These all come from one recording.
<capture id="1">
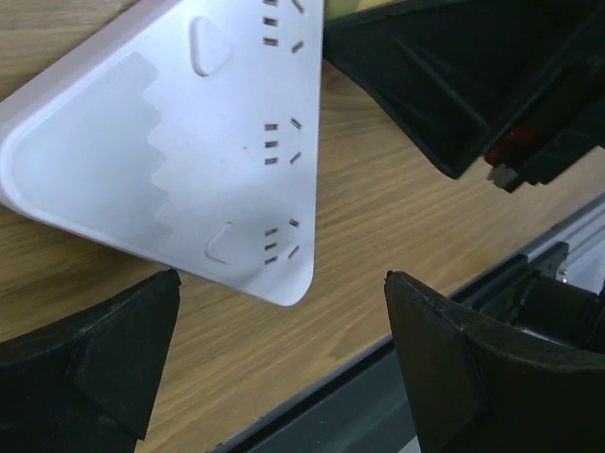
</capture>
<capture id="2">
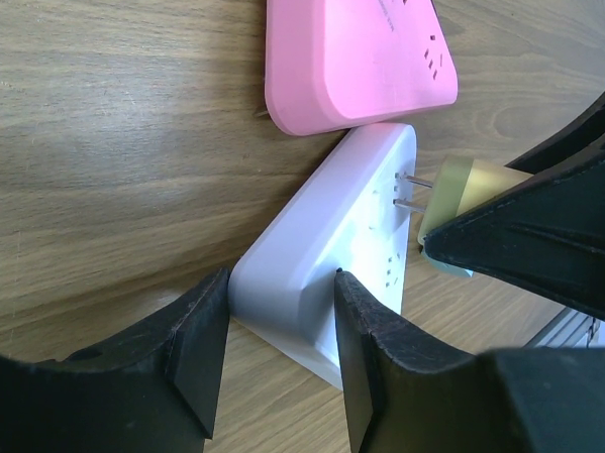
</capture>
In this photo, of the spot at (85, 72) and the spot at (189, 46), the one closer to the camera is the spot at (85, 72).
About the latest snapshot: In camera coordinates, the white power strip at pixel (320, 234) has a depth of 5.8 inches.
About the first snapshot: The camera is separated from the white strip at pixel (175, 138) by 4.6 inches.
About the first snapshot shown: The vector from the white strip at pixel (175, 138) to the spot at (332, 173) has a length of 4.6 inches.
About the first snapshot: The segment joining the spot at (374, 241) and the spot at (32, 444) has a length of 8.4 inches.
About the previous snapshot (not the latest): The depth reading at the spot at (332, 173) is 8.6 inches.
